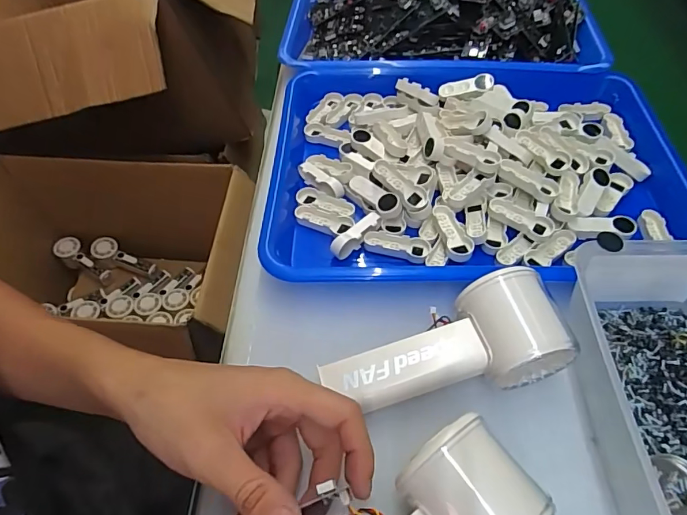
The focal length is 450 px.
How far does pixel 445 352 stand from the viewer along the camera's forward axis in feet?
0.86

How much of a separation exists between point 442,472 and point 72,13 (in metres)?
0.94

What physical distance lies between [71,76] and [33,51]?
82mm

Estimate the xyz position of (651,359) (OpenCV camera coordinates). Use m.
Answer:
(0.197, 0.065, 0.281)

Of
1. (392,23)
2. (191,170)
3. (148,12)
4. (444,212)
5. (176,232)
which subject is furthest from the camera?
(176,232)

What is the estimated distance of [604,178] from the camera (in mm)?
361

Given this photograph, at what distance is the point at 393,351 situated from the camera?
10.50 inches

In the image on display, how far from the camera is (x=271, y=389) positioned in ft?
0.75

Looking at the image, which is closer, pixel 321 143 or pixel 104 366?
pixel 104 366

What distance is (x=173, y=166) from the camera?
921mm

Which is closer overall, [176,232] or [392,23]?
[392,23]

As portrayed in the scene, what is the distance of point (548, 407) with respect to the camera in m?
0.28

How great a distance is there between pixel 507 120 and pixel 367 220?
6.07 inches

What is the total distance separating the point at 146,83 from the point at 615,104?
702 mm

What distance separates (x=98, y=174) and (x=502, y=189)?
87.3cm

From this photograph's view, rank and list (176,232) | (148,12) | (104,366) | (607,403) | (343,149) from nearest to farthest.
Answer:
(104,366) < (607,403) < (343,149) < (148,12) < (176,232)

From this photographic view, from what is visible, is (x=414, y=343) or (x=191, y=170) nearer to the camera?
(x=414, y=343)

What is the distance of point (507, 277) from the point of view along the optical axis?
26.5 cm

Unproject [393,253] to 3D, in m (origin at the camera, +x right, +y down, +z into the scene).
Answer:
(0.038, -0.003, 0.338)

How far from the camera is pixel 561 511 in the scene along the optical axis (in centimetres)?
24.4

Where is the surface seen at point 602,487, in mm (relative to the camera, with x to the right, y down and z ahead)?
(147, 130, 248)

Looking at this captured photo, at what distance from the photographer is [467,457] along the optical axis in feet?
0.69

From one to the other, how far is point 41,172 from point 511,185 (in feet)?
3.19
